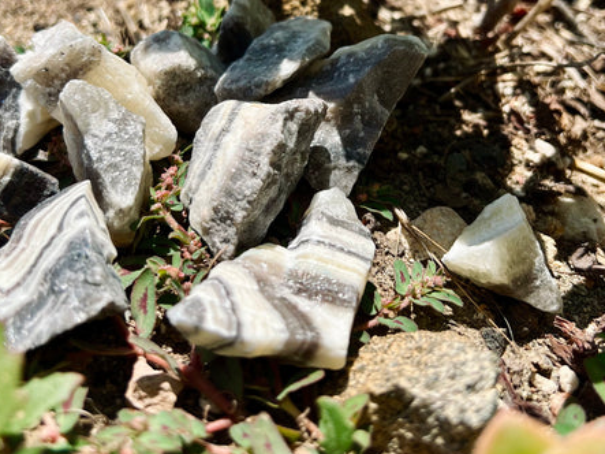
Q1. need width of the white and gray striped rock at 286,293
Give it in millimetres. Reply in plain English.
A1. I'd estimate 34 millimeters.

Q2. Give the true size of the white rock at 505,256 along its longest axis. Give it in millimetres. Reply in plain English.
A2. I make the white rock at 505,256 about 32 millimeters.

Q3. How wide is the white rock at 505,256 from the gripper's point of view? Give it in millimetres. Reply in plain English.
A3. Just about 20 millimeters.

